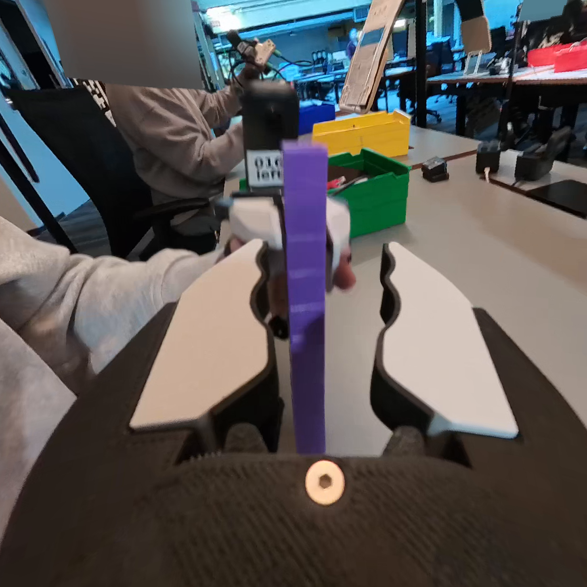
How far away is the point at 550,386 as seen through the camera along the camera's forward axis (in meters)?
0.068

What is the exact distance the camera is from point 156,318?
93 mm

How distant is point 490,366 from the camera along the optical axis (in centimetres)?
7.3

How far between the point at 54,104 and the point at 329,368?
48.32 inches

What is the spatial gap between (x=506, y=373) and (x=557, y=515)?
0.027 m

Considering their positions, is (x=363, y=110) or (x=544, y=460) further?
(x=363, y=110)

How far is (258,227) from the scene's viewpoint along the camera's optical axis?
15.9 centimetres

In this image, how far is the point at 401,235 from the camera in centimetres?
52.7

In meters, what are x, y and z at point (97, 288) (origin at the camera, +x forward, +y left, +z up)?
(0.372, 0.206, 0.010)

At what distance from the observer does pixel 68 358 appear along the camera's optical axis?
381mm

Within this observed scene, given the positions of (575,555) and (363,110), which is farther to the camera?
(363,110)

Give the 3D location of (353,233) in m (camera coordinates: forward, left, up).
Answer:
(0.550, -0.112, 0.111)

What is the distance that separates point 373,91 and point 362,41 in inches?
13.12

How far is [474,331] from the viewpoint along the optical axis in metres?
0.081

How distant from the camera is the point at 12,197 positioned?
3.279 m

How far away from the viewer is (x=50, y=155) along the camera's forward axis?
152.54 inches

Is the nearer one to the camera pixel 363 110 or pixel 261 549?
pixel 261 549

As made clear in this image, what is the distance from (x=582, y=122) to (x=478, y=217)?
278.9cm

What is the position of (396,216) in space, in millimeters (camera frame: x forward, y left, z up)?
(545, -191, 142)

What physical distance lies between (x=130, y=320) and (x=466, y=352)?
0.358 meters

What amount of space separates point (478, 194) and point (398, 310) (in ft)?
2.074
